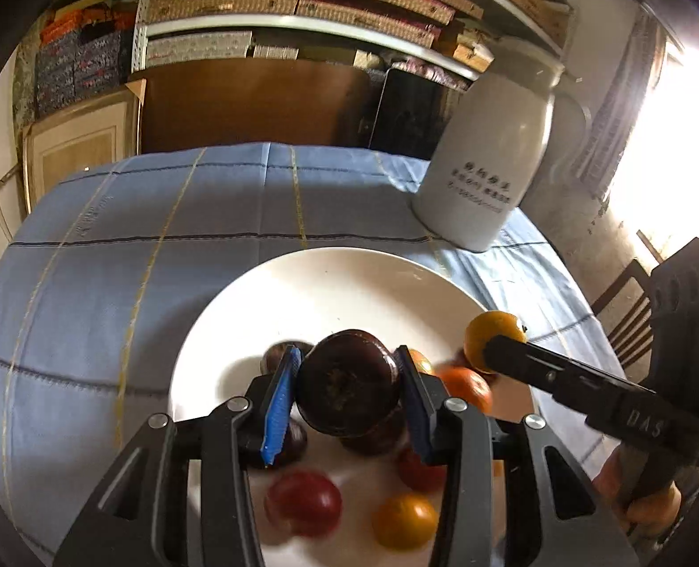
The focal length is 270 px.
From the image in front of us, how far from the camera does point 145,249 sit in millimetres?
222

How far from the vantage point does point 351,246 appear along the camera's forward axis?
0.298 meters

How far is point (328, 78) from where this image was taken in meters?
0.785

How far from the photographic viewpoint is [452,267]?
12.33 inches

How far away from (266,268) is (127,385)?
14.2 cm

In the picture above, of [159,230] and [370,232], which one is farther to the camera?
[370,232]

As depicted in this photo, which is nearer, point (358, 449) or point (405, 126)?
point (358, 449)

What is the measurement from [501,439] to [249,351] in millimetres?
158

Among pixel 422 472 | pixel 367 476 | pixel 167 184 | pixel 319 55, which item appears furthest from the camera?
pixel 319 55

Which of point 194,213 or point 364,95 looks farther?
point 364,95

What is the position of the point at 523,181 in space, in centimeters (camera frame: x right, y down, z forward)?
(22.3, -13.1, 28.2)

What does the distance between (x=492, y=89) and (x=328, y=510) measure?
40.3cm

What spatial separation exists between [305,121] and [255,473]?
1049 millimetres

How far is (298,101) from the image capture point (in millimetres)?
821

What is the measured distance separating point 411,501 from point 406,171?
0.496 metres

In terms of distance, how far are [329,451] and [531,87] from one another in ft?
1.345

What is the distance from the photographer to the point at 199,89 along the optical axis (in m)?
0.661

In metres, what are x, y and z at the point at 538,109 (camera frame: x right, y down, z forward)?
(0.229, -0.211, 0.219)

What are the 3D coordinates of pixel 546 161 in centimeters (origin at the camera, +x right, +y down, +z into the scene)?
(109.0, -67.4, 109.9)

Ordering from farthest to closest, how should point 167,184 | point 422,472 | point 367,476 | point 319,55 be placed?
point 319,55, point 167,184, point 367,476, point 422,472

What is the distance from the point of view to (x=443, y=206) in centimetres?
33.3

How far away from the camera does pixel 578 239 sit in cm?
104.2

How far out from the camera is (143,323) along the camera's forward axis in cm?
17.4
